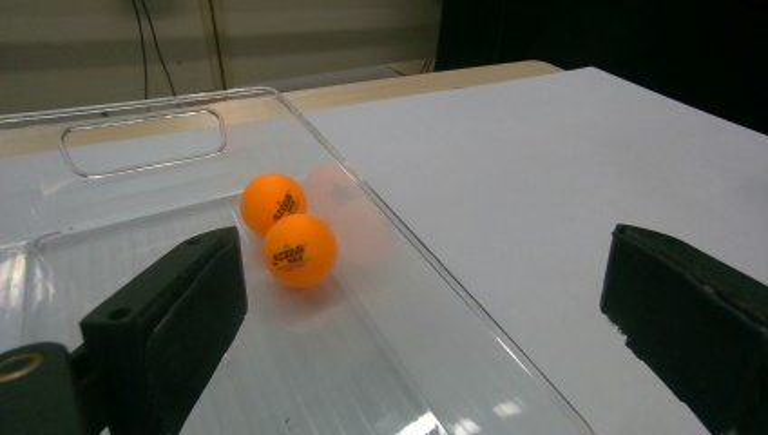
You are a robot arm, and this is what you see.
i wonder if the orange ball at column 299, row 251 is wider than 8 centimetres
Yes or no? no
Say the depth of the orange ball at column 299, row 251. approx. 20.4 centimetres
